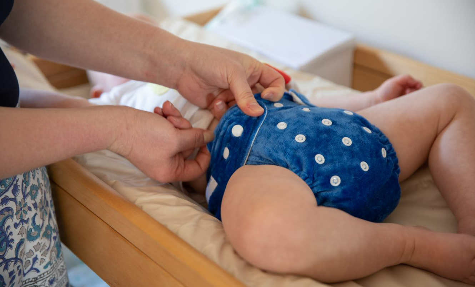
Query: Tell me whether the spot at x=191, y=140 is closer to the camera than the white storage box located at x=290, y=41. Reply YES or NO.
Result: YES
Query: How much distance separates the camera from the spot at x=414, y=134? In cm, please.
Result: 73.8 centimetres, roughly.
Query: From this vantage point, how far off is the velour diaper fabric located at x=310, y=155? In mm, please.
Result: 672 millimetres.
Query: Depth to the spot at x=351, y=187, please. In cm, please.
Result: It's 66.3 centimetres away.
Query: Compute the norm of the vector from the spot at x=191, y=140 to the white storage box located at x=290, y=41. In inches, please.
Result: My estimate is 17.0 inches.
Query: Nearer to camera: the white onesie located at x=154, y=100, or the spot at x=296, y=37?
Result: The white onesie located at x=154, y=100 is the nearer one.
